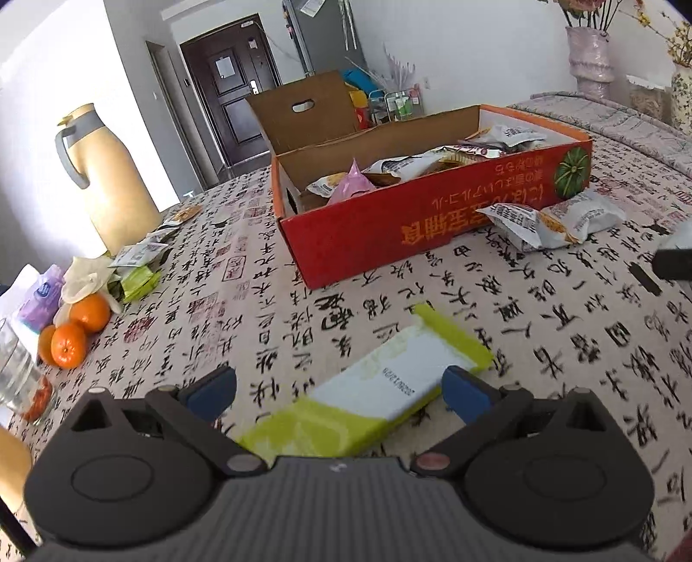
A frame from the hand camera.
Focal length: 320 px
The distance from the camera to the point at 308,168 is 16.7 inches.
Along the camera's viewing axis, the point at 188,155 is 117.9 inches out.
The point at 472,275 is at a depth of 9.2 inches.
Straight-line distance, the point at 472,275 to the point at 188,155: 140.0 inches.
Of the point at 293,94 and the point at 533,327, the camera is farther from the point at 293,94.
Seen from the camera, the point at 129,238 lies at a depth of 20.6 inches.
